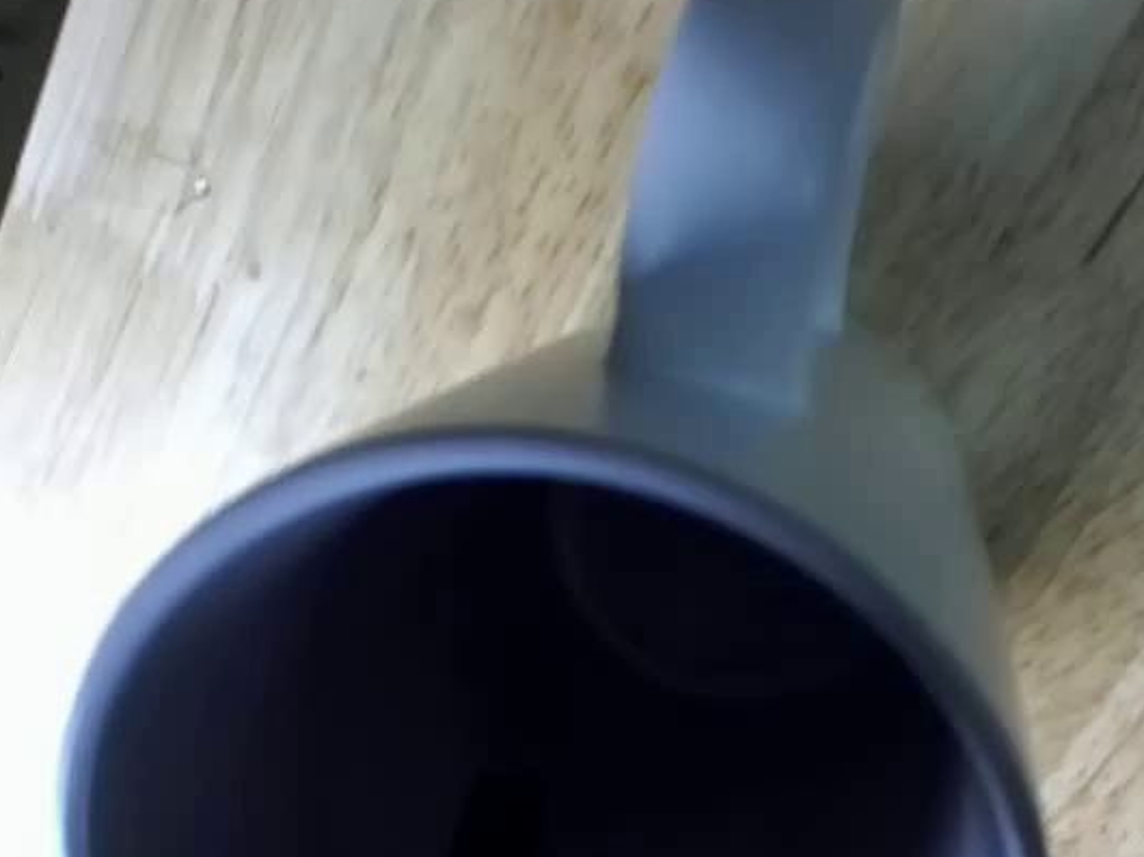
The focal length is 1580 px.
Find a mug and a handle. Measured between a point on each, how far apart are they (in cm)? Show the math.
Mug: at (616, 594), depth ≈ 24.8 cm
Handle: at (758, 126), depth ≈ 12.7 cm
Difference across the image ≈ 3.7 cm
Depth difference = 24.8 − 12.7 = 12.1 cm
Straight-line distance = √(difference across the image² + depth difference²) = √(3.7² + 12.1²) = 12.7 cm
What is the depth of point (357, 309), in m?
0.248
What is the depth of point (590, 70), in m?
0.228
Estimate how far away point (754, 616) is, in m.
0.247
